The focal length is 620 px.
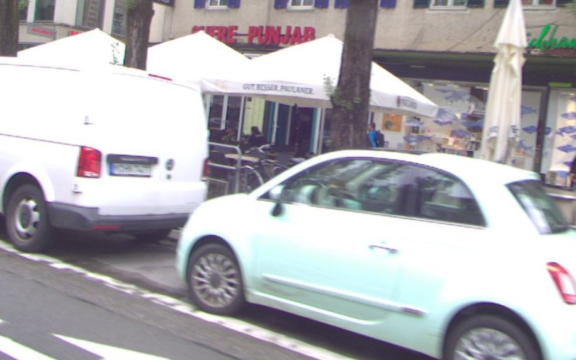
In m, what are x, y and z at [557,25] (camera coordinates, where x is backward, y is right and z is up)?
(-13.59, 6.10, 3.37)

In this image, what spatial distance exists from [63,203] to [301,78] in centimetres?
667

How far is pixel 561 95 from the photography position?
47.7 feet

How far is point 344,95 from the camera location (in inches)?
414

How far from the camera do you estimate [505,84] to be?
11.2 metres

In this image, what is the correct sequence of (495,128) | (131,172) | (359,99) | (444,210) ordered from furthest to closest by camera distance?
(495,128) > (359,99) > (131,172) > (444,210)

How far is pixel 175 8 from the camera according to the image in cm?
2181

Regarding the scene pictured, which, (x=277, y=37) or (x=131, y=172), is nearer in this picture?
(x=131, y=172)

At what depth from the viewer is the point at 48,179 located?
6245mm

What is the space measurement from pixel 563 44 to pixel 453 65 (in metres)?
3.18

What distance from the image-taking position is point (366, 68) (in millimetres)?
10468

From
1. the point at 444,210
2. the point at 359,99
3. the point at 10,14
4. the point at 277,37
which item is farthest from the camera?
the point at 277,37

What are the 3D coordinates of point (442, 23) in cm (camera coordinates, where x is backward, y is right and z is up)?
(-1637, 419, 407)

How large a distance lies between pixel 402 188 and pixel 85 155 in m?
3.04

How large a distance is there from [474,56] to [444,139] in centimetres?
269

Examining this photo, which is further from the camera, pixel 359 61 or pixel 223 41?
pixel 223 41

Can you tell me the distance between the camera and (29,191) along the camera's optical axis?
6.44 metres

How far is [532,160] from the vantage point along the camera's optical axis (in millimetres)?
14982

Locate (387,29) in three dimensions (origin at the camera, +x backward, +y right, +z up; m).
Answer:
(-17.30, 2.83, 4.11)

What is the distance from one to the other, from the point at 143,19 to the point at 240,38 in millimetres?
7020

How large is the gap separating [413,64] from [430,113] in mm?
3262

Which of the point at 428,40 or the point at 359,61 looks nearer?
the point at 359,61

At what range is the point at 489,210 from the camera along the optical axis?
401cm
